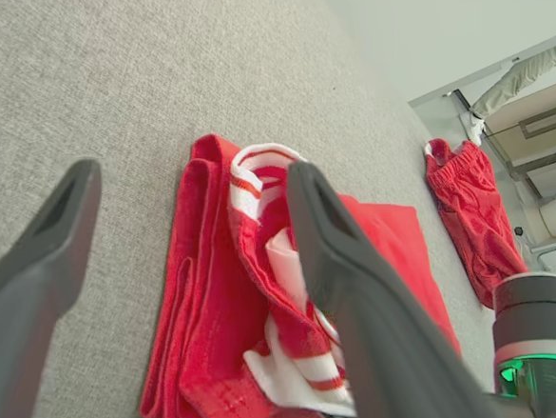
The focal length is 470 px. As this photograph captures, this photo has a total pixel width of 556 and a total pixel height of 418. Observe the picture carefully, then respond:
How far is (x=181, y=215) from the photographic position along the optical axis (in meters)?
0.199

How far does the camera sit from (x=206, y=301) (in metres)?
0.188

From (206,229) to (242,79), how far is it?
106 mm

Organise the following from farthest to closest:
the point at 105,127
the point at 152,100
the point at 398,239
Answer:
the point at 398,239 → the point at 152,100 → the point at 105,127

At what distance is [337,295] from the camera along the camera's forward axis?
8.5cm

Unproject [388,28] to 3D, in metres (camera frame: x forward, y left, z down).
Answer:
(0.877, -0.202, -0.334)

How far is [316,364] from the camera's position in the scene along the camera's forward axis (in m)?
0.186

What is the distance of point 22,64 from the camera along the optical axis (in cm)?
14.8

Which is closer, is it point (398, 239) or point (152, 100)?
point (152, 100)

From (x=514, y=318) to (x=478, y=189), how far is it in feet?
1.016

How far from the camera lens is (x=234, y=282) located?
0.197 m

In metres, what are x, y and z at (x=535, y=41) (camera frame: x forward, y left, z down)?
(0.907, -0.461, -0.305)

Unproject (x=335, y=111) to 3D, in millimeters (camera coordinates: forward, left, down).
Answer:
(361, -43, -74)

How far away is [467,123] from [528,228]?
1356mm

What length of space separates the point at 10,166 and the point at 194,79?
0.107 metres

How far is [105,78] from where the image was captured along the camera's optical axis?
0.178 m

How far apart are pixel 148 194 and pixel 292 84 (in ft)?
0.515

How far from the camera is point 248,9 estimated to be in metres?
0.293

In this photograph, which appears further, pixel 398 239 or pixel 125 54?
pixel 398 239

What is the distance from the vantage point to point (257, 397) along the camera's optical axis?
7.56 inches

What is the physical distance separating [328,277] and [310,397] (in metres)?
0.120

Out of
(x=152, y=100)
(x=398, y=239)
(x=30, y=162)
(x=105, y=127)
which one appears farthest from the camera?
(x=398, y=239)

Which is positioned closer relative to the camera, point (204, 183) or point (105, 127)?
point (105, 127)
